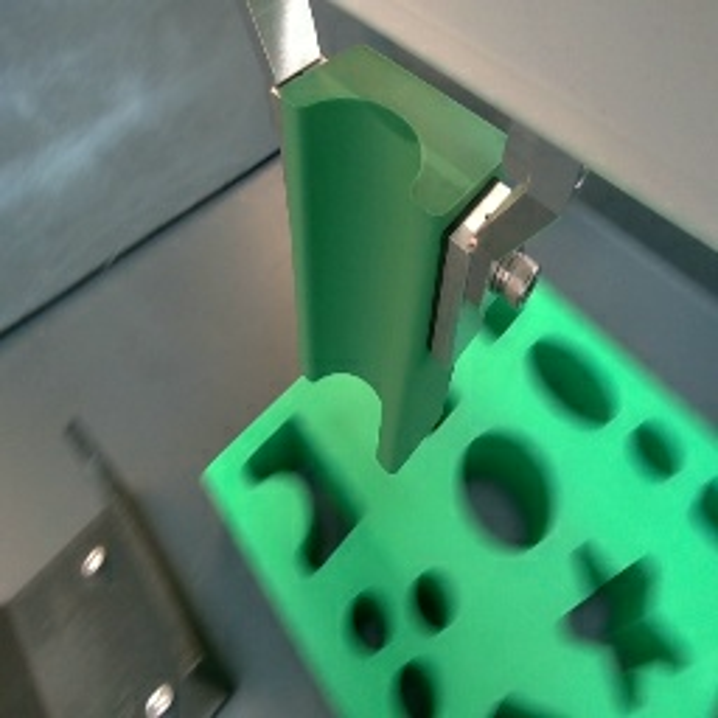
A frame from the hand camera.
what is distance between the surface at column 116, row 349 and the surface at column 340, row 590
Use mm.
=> ~236 millimeters
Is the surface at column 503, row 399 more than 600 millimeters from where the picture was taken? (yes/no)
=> No
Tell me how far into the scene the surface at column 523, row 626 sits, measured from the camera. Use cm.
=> ~21.0 centimeters
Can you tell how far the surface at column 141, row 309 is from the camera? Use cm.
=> ~35.8 centimeters
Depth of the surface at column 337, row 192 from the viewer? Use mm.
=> ~144 millimeters
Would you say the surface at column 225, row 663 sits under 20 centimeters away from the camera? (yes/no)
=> No
